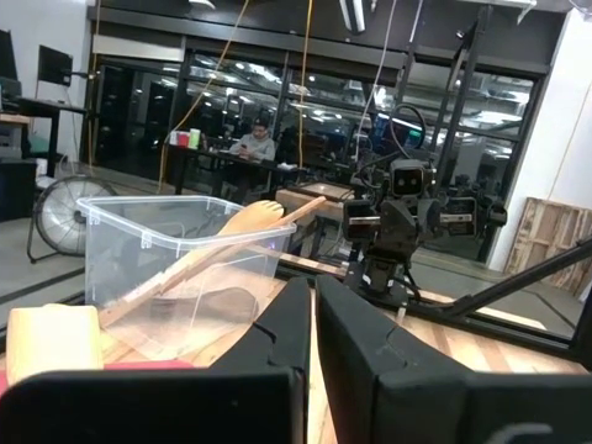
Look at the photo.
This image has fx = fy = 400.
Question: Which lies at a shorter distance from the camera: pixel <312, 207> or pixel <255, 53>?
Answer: Pixel <312, 207>.

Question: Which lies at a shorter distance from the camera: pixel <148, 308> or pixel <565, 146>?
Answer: Pixel <148, 308>.

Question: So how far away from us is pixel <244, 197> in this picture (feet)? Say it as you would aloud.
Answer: Sixteen feet.

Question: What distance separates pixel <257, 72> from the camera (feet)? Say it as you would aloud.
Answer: Seventeen feet.

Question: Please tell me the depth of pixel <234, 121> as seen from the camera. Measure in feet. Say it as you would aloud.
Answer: Seventeen feet.

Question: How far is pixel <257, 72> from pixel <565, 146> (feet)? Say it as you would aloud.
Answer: Twelve feet.

